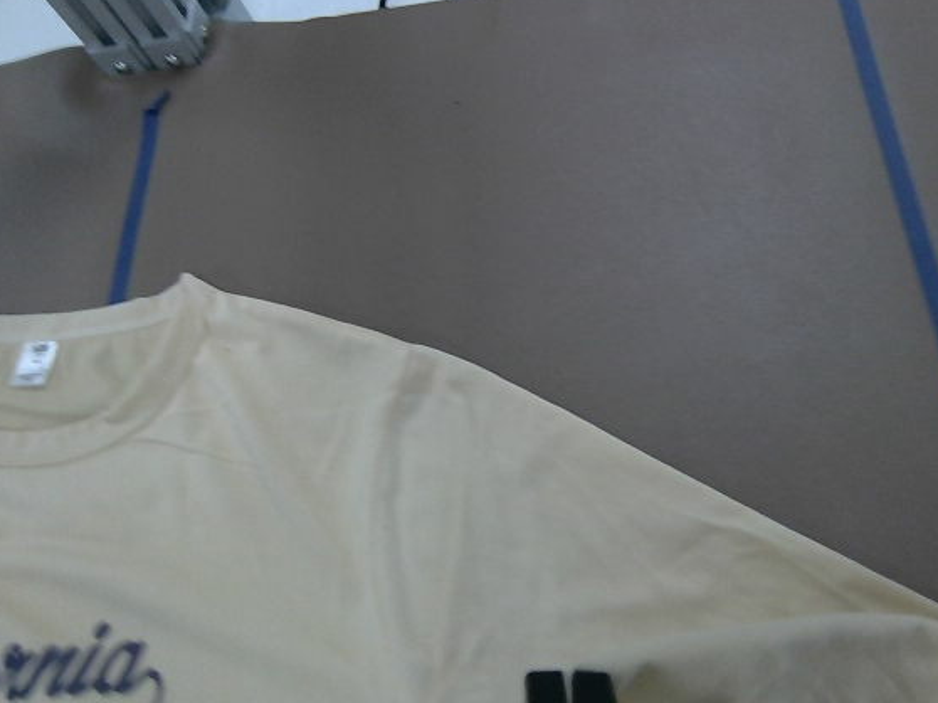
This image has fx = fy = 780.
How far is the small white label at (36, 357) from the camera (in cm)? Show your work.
Physical size ~ 2.5 cm
Opposite edges: (27, 386), (42, 341)
Size in pixels = sqrt((42 - 27)**2 + (386 - 341)**2) = 47 px
Depth = focal length * physical size / size in pixels = 780 * 2.5 / 47 = 41.5 cm
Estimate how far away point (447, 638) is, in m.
0.321
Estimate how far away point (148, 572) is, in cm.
35.5
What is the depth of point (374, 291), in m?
0.401
